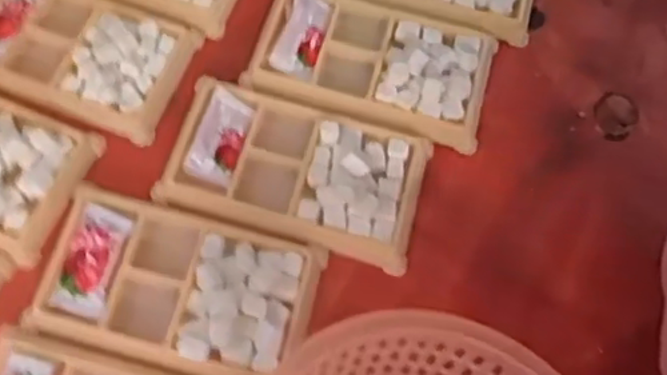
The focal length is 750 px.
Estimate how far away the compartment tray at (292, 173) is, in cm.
40.8
